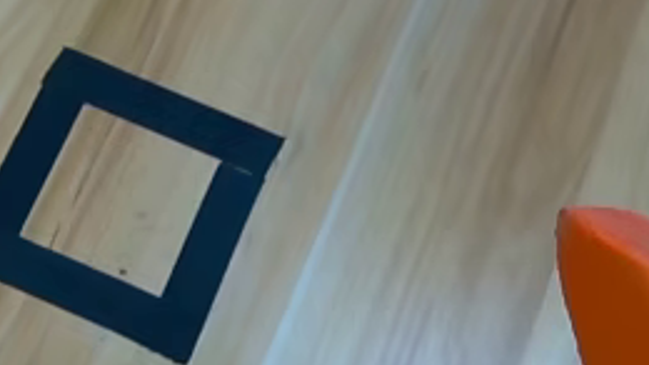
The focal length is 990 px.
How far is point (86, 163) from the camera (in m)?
0.402
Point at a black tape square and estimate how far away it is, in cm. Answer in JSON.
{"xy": [165, 321], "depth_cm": 38.3}
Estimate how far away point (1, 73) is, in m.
0.414
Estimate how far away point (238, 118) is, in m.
0.408
